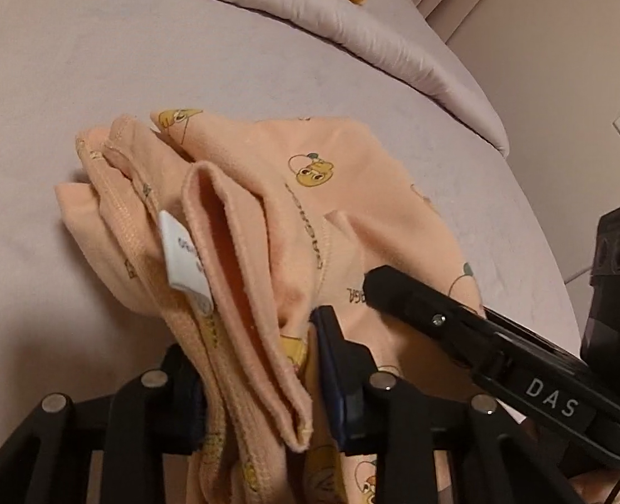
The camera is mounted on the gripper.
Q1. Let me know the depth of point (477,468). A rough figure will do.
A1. 0.05 m

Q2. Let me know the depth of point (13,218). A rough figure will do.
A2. 0.14 m

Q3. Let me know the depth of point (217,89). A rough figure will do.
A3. 0.30 m

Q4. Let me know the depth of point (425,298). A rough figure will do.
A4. 0.14 m

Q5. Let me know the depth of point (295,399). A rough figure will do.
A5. 0.08 m

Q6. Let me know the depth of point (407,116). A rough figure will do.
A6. 0.53 m

